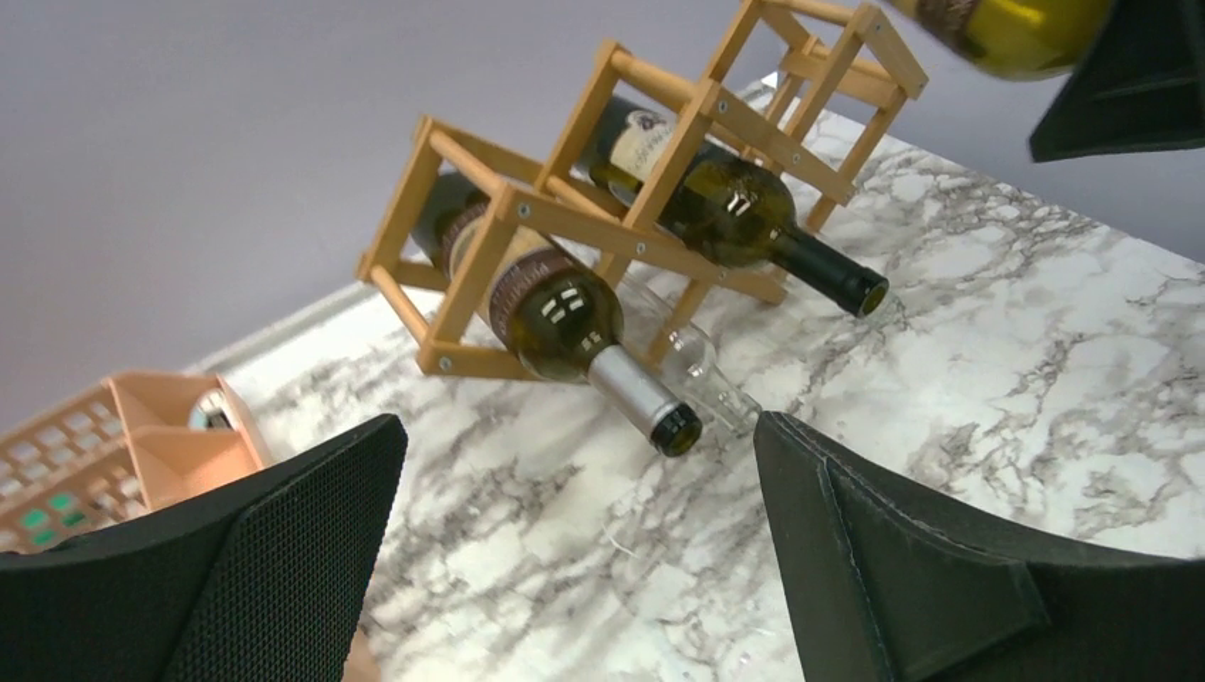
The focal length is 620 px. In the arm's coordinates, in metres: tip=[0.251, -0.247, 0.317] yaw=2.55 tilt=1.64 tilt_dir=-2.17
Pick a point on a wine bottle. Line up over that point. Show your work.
Wine bottle: pixel (1022, 39)
Going straight down, the gripper lands: below the image
Error right in the image ≈ 0.184 m
Error up in the image ≈ 0.177 m
Image right, in the arm's axes = (cos(yaw), sin(yaw)) = (cos(2.55), sin(2.55)) = (-0.830, 0.558)
Image up, in the arm's axes = (-sin(yaw), cos(yaw)) = (-0.558, -0.830)
Move = error right × image right + error up × image up = 0.184 × (-0.830, 0.558) + 0.177 × (-0.558, -0.830) = (-0.251, -0.044) m
Goal = tip + move = (0.251, -0.247) + (-0.251, -0.044) = (0.000, -0.291) m
Distance to move = √((-0.251)² + (-0.044)²) = 0.255 m
Already lined up (within 0.02 m)? 0.255 ≥ 0.02, so no
